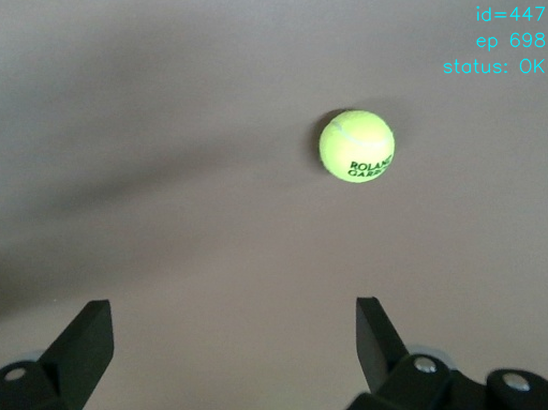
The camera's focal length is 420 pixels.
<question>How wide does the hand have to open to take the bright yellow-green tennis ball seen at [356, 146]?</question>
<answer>roughly 6.7 cm</answer>
